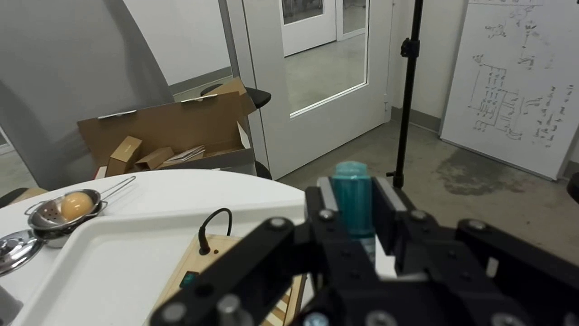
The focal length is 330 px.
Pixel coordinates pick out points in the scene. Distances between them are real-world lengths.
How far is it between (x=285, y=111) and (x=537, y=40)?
3.830ft

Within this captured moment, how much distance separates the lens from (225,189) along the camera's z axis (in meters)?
0.582

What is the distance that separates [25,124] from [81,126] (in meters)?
0.118

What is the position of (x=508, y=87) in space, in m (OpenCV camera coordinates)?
(1.090, -0.376, 1.652)

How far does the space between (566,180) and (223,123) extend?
5.617 ft

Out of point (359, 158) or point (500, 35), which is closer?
point (500, 35)

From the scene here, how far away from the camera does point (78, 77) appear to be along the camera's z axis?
865 millimetres

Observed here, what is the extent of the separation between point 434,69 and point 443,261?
211.5 cm

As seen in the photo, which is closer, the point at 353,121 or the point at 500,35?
the point at 500,35

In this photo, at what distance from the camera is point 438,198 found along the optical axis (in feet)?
5.371

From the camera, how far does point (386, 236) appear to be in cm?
14.4

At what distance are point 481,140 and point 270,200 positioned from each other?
1.747m

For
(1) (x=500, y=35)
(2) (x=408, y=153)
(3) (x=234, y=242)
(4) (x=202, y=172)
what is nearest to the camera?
(3) (x=234, y=242)

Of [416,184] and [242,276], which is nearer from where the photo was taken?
[242,276]

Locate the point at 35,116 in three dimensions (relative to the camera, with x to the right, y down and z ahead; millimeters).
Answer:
(-606, -113, 794)

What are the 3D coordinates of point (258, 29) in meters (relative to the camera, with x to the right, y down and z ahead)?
(-0.121, -0.530, 1.317)

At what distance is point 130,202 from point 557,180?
193.3 centimetres

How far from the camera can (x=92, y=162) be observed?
0.916m

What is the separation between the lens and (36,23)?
79.1cm

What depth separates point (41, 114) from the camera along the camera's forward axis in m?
0.803

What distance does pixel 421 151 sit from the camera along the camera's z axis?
1997 millimetres

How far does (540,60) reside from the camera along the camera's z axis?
149.8cm

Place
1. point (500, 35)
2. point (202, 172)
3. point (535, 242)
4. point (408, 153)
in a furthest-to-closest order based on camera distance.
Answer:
point (408, 153)
point (500, 35)
point (535, 242)
point (202, 172)
